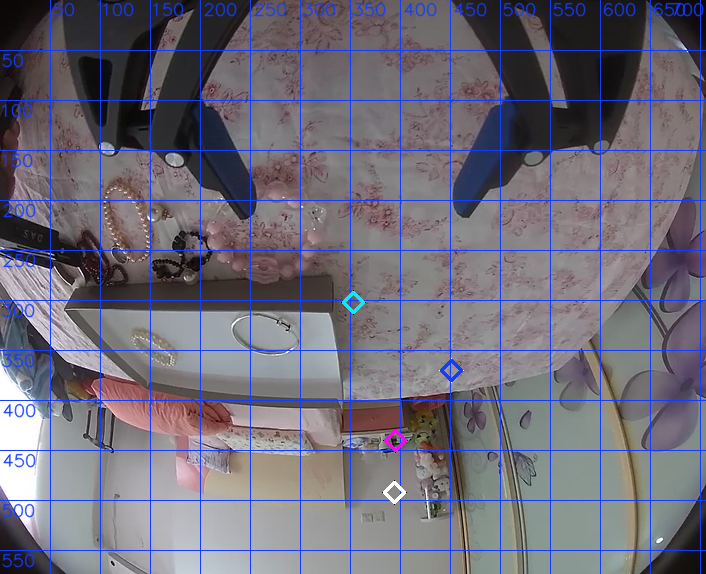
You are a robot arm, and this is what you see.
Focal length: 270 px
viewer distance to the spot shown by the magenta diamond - 1748 millimeters
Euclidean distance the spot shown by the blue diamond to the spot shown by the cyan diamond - 203 millimeters
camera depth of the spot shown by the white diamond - 1616 millimeters
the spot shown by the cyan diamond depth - 228 millimeters
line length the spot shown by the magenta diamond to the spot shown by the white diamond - 449 millimeters
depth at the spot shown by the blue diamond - 341 millimeters
